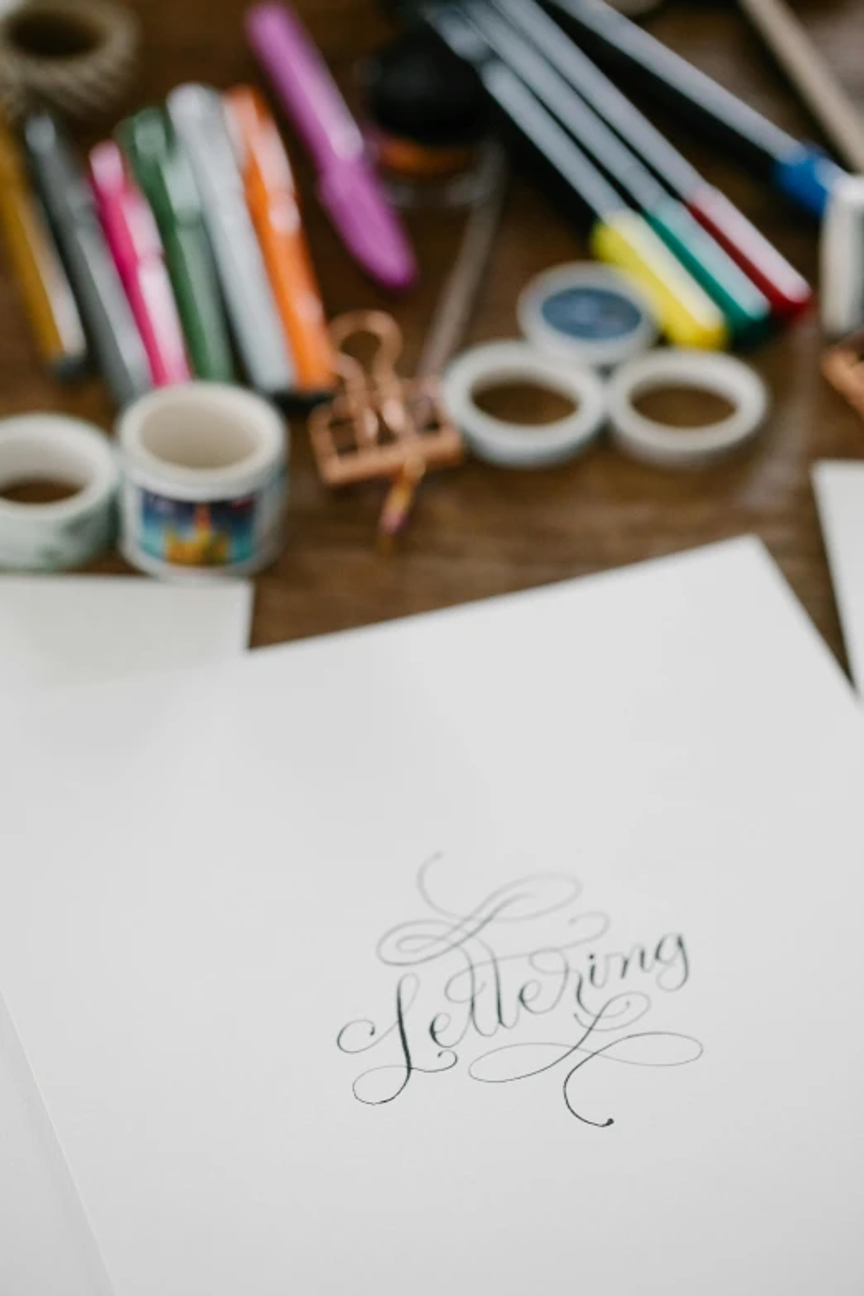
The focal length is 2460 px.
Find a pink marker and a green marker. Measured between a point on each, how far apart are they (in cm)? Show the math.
Pink marker: at (139, 264), depth ≈ 64.4 cm
Green marker: at (181, 240), depth ≈ 65.1 cm
Difference in the image plane ≈ 1.2 cm
Depth difference = 65.1 − 64.4 = 0.7 cm
Total distance = √(difference in the image plane² + depth difference²) = √(1.2² + 0.7²) = 1.4 cm
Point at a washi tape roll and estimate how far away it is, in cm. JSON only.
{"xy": [202, 482], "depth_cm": 57.7}
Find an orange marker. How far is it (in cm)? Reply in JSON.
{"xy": [282, 239], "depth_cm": 65.9}
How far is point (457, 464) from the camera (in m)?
0.632
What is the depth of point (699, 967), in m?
0.532
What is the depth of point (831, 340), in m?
0.670
